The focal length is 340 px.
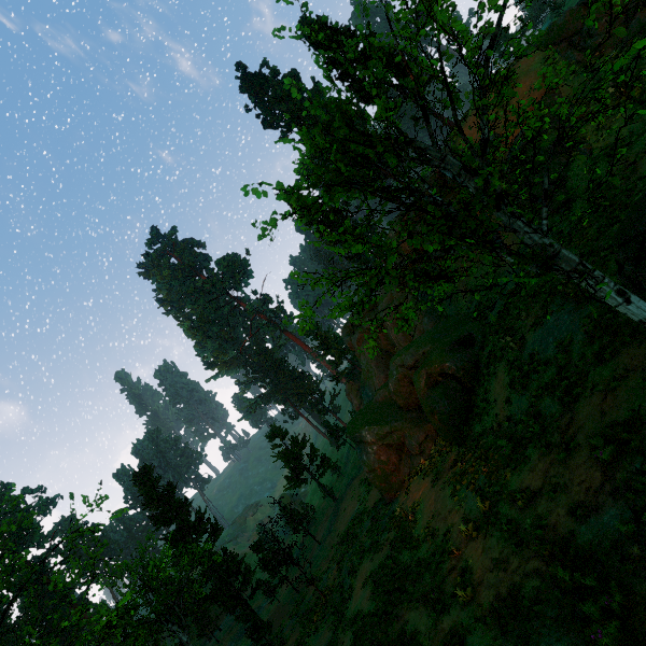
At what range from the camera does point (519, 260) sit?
17.4 ft

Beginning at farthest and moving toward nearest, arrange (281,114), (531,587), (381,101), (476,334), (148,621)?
(281,114), (148,621), (476,334), (531,587), (381,101)

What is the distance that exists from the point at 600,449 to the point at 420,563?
9.32 m

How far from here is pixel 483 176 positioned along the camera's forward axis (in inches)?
164

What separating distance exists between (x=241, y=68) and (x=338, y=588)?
68430mm

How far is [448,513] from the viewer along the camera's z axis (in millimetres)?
14555

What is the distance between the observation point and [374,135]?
5730mm

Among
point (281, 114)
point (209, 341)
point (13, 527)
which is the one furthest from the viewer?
point (209, 341)

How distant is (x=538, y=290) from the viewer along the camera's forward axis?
573 inches

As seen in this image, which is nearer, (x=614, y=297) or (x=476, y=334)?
(x=614, y=297)

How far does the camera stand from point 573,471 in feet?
29.3

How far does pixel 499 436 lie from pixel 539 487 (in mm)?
4020

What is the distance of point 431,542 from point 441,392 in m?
6.97

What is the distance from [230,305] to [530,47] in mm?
75536

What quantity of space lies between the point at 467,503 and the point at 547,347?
6674mm

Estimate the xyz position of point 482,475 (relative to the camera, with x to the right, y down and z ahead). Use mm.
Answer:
(6266, 5976, 13616)

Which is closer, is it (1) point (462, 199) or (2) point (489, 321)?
(1) point (462, 199)

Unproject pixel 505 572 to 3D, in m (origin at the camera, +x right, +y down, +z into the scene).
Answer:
(4.77, 6.53, 9.12)

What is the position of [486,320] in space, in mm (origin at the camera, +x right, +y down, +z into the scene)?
(8999, -158, 19055)

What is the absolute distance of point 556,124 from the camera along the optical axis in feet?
55.5

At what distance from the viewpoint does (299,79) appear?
52978mm

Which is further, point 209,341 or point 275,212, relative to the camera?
point 209,341

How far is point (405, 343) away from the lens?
31.3m
